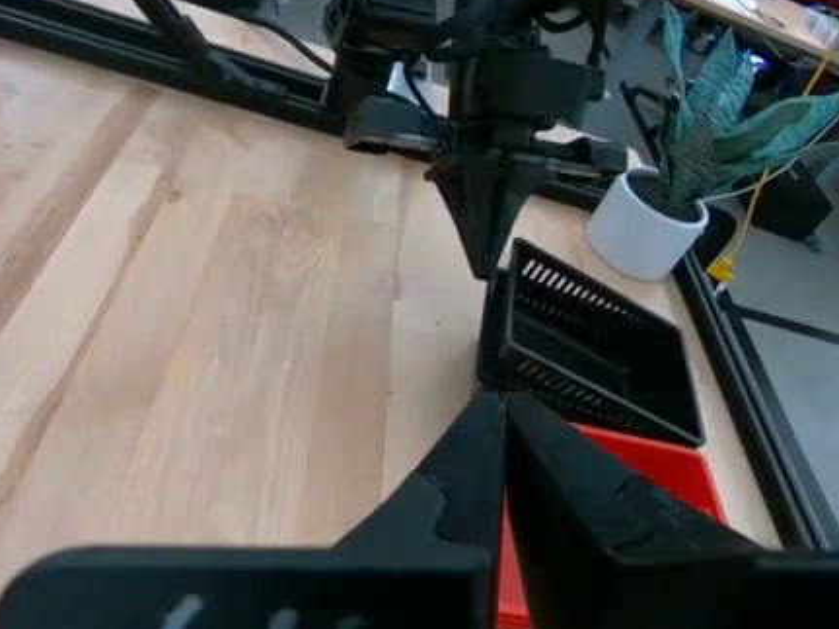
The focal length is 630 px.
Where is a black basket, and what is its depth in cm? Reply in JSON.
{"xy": [577, 347], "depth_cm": 49.7}
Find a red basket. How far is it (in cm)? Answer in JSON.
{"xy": [672, 464], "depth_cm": 38.0}
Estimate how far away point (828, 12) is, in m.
2.759
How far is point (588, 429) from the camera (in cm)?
37.0
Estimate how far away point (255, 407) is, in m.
0.383
